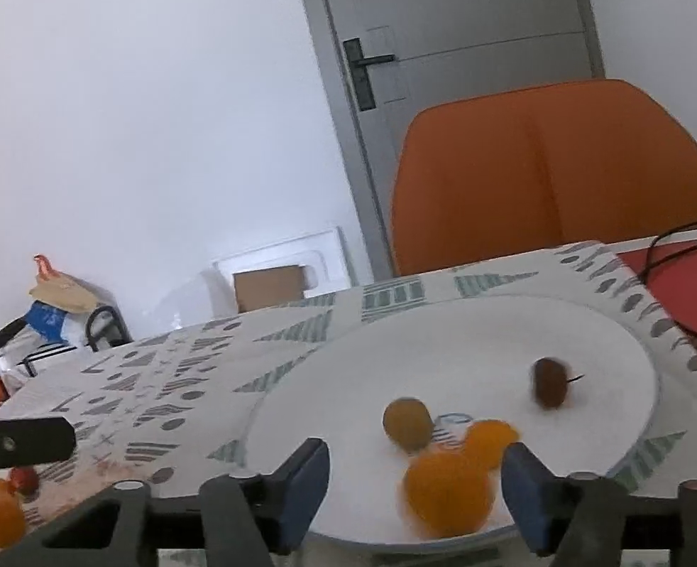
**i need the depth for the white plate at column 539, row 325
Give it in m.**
approx. 0.300 meters

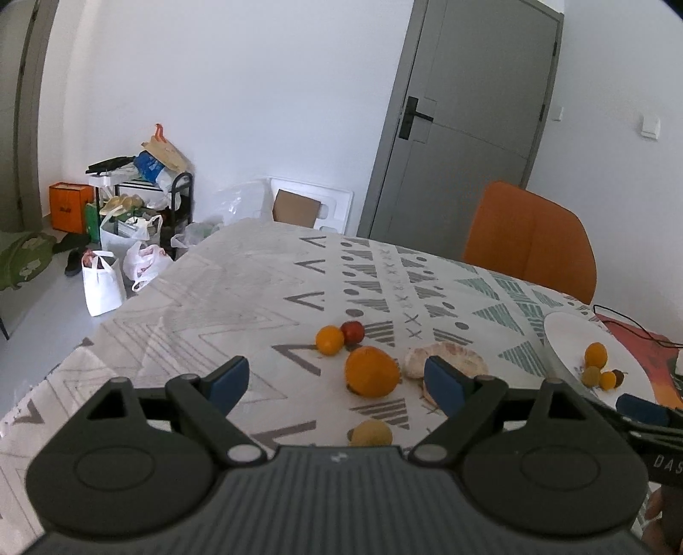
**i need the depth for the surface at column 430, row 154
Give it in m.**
approx. 1.530 meters

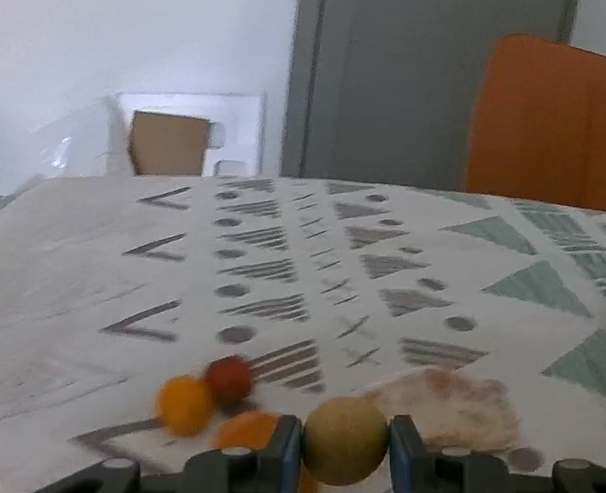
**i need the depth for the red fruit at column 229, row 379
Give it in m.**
approx. 0.233 meters

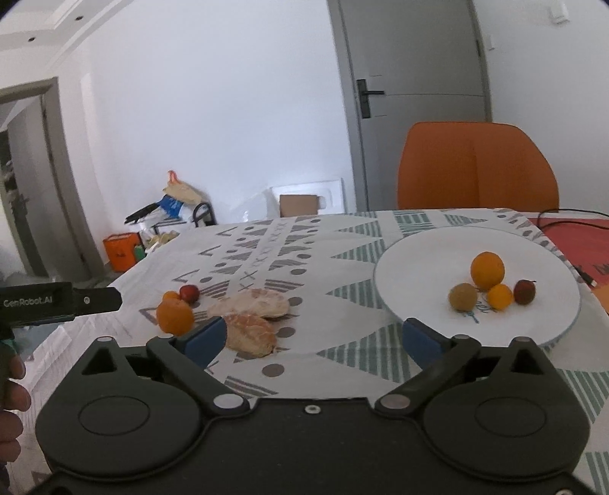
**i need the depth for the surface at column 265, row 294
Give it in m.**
approx. 0.290 meters

